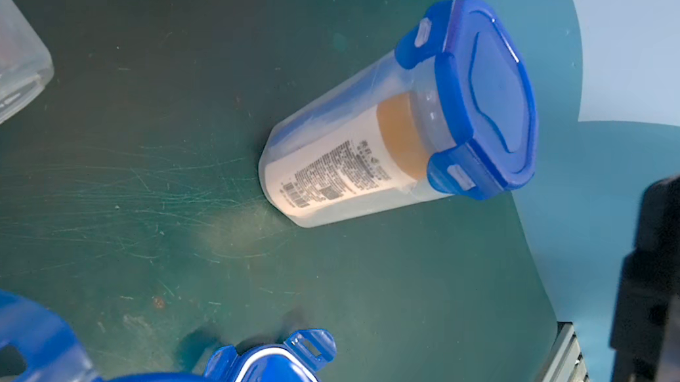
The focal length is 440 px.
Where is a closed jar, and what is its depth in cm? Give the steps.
Pixel: (355, 96)
Edges: (271, 130), (531, 89)
Apparent span = √((531 - 271)² + (130 - 89)²) = 263 px
Actual span ≈ 14.0 cm
Depth = focal length × actual span / apparent span = 440 × 14.0 / 263 = 23.4 cm
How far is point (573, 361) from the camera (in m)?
0.530
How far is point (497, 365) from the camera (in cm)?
42.3
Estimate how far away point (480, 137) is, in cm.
18.0
